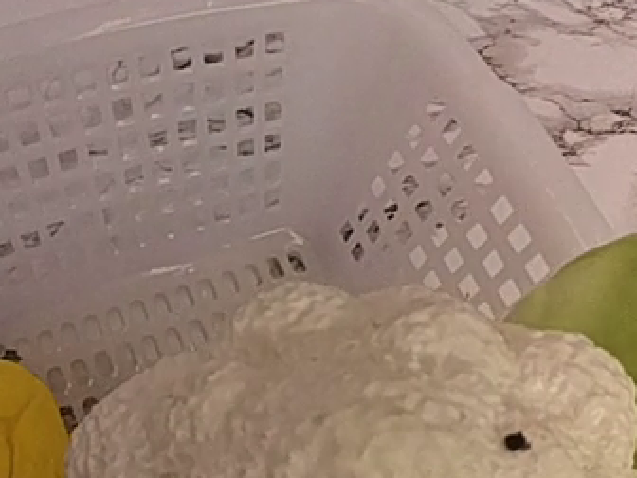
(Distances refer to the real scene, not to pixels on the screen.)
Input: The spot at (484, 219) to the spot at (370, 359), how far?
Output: 0.115 m
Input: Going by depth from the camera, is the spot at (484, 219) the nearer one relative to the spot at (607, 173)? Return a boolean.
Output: True
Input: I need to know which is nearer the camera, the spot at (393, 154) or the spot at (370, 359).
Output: The spot at (370, 359)
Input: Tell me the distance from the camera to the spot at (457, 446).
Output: 0.072 m
